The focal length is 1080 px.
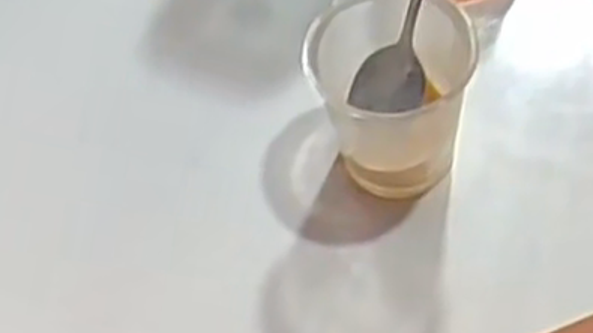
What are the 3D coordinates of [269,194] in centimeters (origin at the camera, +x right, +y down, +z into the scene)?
(-1.6, 1.6, 63.5)

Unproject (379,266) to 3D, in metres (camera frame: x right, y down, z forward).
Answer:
(0.046, 0.055, 0.600)

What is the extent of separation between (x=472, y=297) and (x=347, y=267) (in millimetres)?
71

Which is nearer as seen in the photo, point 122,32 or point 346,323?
point 346,323

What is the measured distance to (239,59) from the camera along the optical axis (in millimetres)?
687

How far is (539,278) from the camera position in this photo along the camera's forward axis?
59.9 cm

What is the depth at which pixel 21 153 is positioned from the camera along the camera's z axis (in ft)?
2.140

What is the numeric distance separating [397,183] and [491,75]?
9.5 cm

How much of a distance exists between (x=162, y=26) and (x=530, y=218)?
261mm

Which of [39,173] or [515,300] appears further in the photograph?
[39,173]

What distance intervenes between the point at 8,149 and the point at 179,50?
0.392 ft

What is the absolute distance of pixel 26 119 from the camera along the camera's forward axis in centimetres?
65.5

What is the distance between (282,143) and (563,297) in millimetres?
185

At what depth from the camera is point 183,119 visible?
0.666m

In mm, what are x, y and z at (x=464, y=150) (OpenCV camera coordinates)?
(96, -9, 609)

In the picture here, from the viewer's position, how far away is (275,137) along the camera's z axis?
663mm

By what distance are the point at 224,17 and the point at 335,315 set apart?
21.8 centimetres

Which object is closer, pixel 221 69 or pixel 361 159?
pixel 361 159

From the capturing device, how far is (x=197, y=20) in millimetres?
693

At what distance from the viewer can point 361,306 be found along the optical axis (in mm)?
591

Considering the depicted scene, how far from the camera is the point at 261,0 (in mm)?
704
